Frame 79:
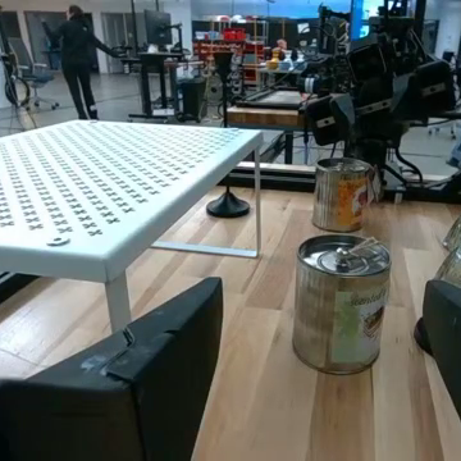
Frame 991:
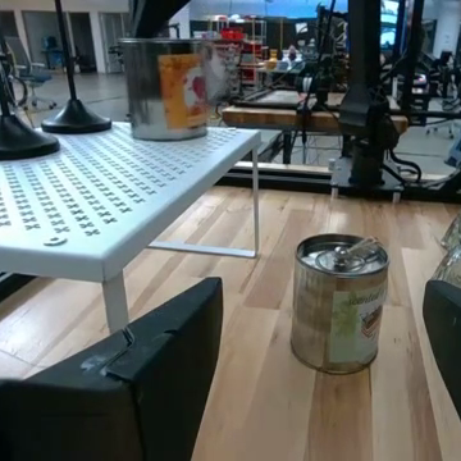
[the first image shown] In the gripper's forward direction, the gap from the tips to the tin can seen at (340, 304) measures 174 millimeters.
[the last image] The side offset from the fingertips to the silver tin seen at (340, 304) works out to 27 millimeters to the right.
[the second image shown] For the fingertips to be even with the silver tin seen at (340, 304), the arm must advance 174 millimeters.
